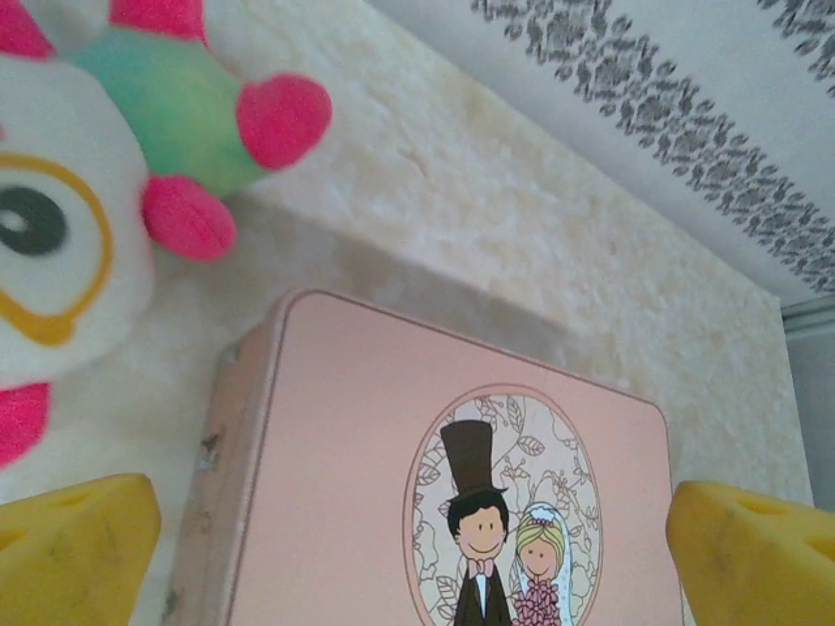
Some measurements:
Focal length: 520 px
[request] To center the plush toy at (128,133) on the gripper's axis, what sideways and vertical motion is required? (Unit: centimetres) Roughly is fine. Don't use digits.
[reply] left eleven centimetres and up five centimetres
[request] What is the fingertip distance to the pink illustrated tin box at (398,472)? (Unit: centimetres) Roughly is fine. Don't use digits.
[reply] ten centimetres
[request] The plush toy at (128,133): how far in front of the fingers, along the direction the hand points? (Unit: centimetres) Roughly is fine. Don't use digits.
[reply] thirteen centimetres
